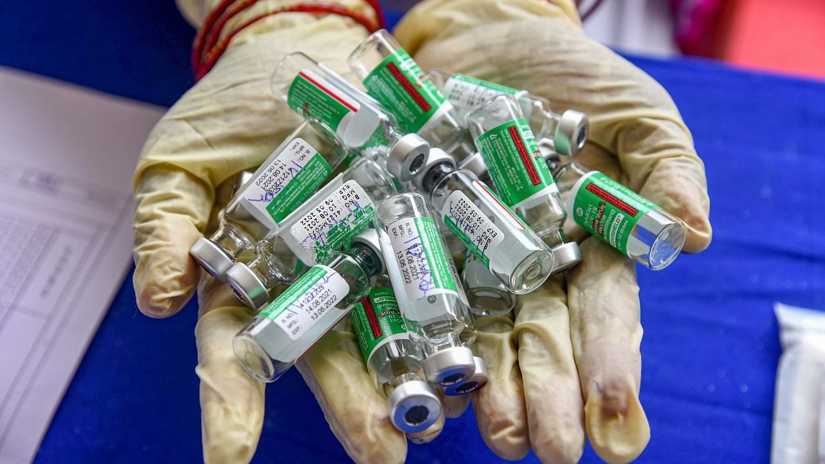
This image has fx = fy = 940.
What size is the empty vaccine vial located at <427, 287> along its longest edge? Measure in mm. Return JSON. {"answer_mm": 50}
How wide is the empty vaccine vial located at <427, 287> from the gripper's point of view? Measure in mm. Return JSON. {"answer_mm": 16}
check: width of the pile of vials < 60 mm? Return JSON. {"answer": false}
